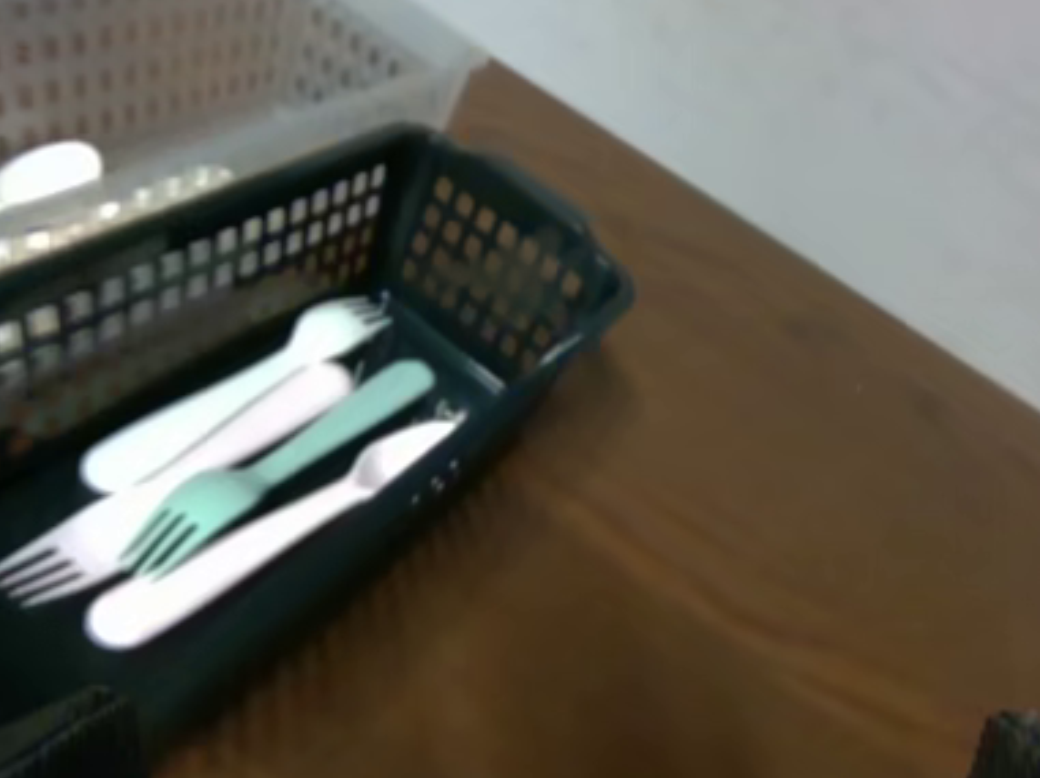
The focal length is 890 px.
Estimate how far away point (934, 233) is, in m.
0.585
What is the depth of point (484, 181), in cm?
38.0
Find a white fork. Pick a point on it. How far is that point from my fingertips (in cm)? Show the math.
Where the fingertips would meet: at (547, 772), depth ~ 9.5 cm
White fork: at (69, 558), depth ~ 28.5 cm
Ahead = object depth - fingertip depth = 28.5 - 9.5 = 19.0 cm
Right of the fingertips ~ -15.5 cm
Down from the fingertips ~ 0.1 cm
Total distance = sqrt(ahead**2 + right**2 + down**2) = sqrt(19.0**2 + (-15.5)**2 + 0.1**2) = 24.5 cm
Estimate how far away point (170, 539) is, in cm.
29.3
